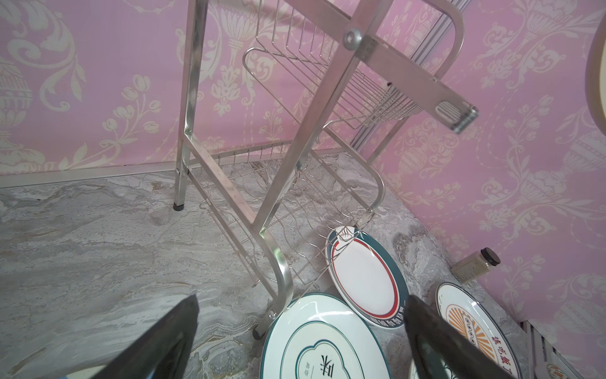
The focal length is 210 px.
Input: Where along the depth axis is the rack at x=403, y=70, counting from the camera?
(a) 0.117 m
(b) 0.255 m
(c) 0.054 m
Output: (a)
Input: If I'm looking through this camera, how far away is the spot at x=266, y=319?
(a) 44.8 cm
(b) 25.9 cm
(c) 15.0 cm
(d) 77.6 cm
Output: (b)
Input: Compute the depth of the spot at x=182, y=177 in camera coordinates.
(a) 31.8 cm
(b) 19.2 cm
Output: (a)
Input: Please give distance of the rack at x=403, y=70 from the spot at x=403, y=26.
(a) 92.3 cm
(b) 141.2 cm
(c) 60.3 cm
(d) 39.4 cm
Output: (c)
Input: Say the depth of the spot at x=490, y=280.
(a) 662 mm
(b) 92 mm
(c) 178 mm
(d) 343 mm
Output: (a)
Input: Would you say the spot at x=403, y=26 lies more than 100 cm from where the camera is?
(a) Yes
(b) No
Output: (b)
